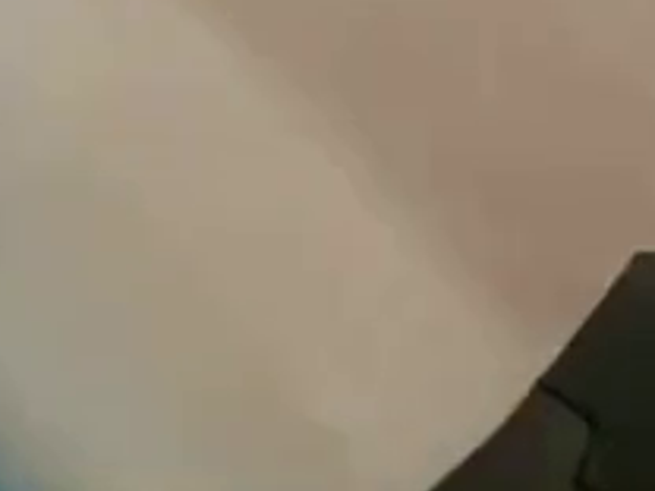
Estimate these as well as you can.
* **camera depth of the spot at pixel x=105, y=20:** 202 millimetres
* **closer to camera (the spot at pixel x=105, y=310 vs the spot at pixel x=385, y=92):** the spot at pixel x=385, y=92
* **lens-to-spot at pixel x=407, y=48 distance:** 175 millimetres
